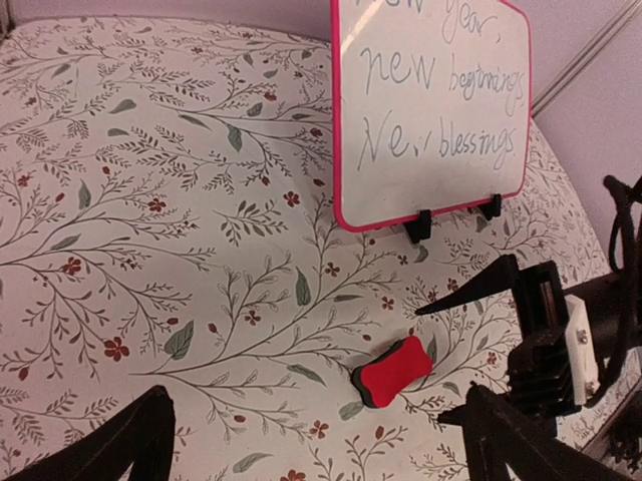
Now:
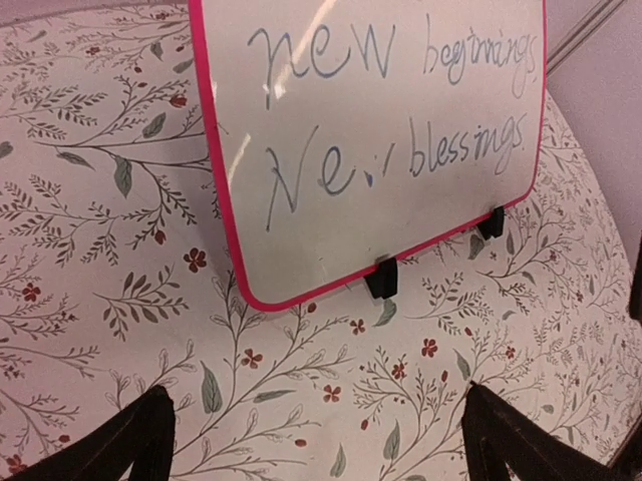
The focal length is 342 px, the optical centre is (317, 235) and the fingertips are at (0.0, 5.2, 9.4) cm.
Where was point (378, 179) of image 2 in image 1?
[421, 153]
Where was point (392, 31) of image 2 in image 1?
[433, 61]
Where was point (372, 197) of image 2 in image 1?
[417, 164]
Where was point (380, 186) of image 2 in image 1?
[422, 158]
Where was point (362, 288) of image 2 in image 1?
[404, 235]
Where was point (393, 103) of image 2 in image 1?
[431, 105]
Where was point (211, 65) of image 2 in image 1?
[341, 62]
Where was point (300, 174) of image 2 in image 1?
[379, 138]
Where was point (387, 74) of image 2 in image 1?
[429, 87]
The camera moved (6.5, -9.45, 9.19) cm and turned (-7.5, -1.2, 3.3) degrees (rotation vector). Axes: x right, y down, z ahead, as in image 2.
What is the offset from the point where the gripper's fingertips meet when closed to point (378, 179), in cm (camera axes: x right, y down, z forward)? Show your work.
In image 1: (421, 153)
Lens distortion: too large to triangulate
Depth ≈ 21.8 cm
Right of the camera = (x - centre x) * depth / focal length = (378 - 317) * 21.8 / 342 = 3.9 cm
Down from the camera = (y - centre y) * depth / focal length = (179 - 235) * 21.8 / 342 = -3.6 cm
Offset = (right, down, depth) - fingertips = (3.9, -3.6, 21.8) - (0.0, 5.2, 9.4) = (3.9, -8.8, 12.4) cm
Would the fingertips close on that exact spot? no
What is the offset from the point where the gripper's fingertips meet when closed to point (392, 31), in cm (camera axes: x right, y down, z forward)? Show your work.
In image 1: (433, 61)
Lens distortion: too large to triangulate
Depth ≈ 18.0 cm
Right of the camera ≈ 4.6 cm
Down from the camera ≈ -12.5 cm
Offset = (right, down, depth) - fingertips = (4.6, -12.5, 18.0) - (0.0, 5.2, 9.4) = (4.6, -17.7, 8.6) cm
Would the fingertips close on that exact spot? no
